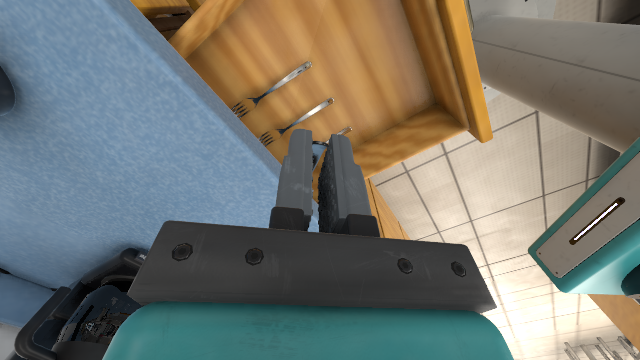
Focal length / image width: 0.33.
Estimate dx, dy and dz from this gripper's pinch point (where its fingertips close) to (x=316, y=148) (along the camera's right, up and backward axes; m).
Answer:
(0.001, 0.005, 0.005)

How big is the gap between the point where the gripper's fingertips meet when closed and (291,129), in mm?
355

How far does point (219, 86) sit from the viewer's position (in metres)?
0.417

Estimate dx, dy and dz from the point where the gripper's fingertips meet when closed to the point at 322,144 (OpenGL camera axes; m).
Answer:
(0.004, 0.006, 0.014)

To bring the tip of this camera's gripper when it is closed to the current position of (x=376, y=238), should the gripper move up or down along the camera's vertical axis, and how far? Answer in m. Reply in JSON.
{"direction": "down", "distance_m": 0.031}

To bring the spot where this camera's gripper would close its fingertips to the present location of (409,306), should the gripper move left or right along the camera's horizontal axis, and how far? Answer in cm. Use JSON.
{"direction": "right", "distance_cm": 2.6}

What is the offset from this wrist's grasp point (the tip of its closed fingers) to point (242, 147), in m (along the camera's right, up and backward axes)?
(-0.095, 0.029, -0.156)

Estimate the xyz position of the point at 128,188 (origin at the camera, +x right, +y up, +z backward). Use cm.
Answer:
(-27.6, -1.2, -32.8)

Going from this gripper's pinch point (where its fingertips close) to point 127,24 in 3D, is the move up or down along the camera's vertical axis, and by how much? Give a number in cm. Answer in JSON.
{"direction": "up", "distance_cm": 13.2}

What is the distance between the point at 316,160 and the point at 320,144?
0.027 meters

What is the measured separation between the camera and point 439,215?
4.668 feet

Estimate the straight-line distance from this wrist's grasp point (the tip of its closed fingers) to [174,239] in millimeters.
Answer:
85

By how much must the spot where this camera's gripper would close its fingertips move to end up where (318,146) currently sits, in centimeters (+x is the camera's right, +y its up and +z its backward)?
(0.2, 0.5, 1.0)

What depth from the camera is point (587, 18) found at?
31.63 inches

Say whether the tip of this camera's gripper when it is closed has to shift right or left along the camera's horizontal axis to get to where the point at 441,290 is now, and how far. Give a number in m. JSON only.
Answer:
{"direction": "right", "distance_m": 0.037}

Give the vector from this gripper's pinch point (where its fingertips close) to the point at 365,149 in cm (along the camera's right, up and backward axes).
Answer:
(9.6, 5.0, -33.4)

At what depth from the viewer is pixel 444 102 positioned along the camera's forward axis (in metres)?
0.385

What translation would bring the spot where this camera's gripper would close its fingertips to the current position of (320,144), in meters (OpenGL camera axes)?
(0.003, 0.006, 0.014)
